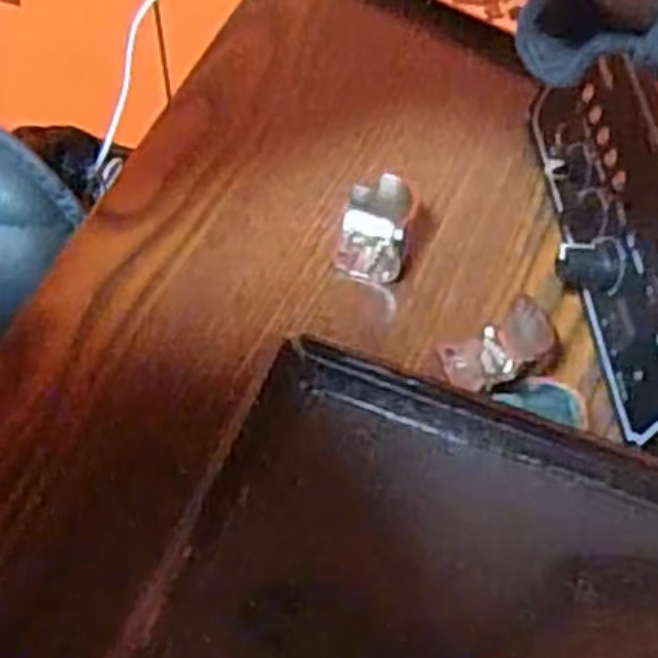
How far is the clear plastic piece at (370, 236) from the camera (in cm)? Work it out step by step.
Opposite edges: (384, 172), (367, 282)
Physical span ≈ 3.9 cm
Span in pixels = √((384 - 367)² + (282 - 172)²) = 111 px
Focal length ≈ 1010 px
Distance from the camera = focal length · physical span / span in pixels = 1010 · 3.9 / 111 = 35.5 cm
